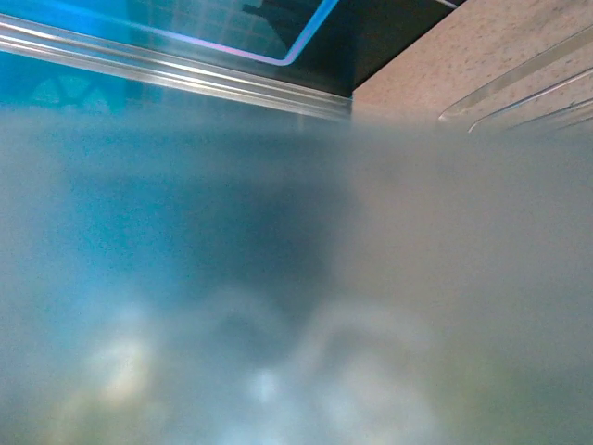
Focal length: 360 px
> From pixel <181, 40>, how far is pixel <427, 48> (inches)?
~15.2 inches
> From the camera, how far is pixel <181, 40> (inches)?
Roughly 23.1 inches from the viewpoint.
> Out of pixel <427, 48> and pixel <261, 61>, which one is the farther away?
That would be pixel <261, 61>.
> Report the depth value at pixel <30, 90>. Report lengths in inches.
I'd say 22.6 inches.
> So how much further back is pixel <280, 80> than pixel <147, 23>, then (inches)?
That's about 5.5 inches.
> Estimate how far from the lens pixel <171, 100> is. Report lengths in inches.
The depth is 25.7 inches.
